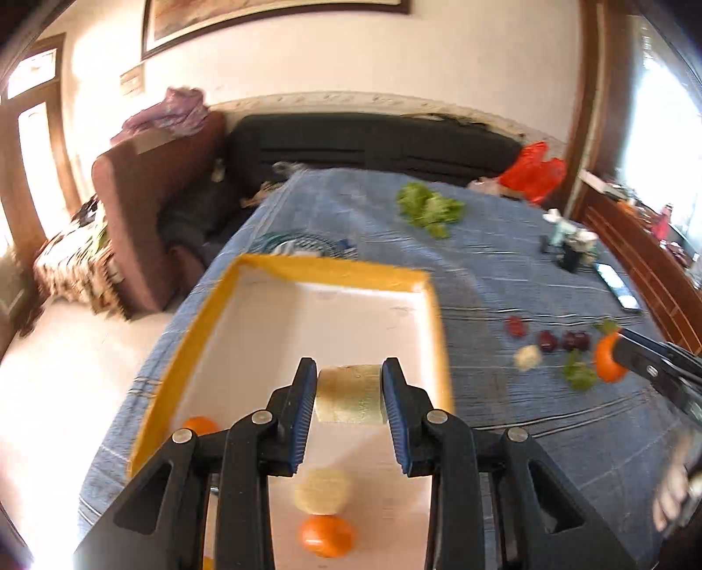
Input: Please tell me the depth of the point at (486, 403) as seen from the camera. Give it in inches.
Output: 8.9 inches
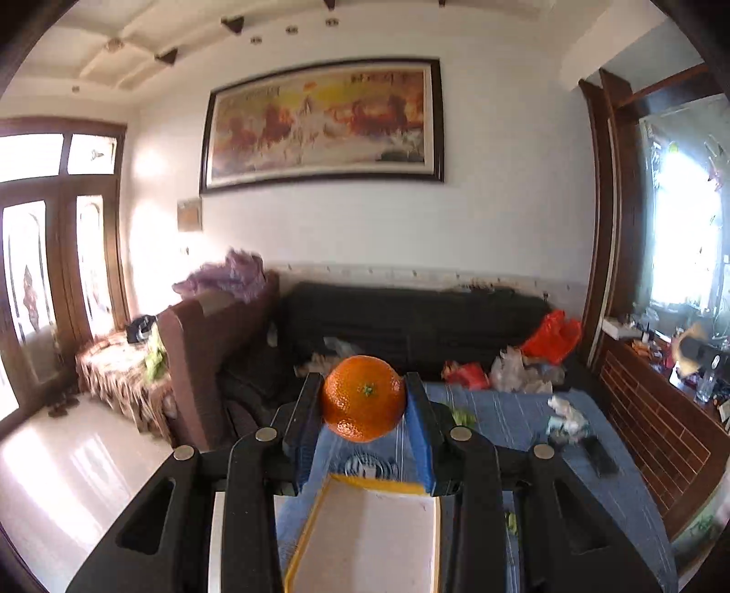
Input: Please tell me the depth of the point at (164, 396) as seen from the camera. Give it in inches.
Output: 49.2 inches
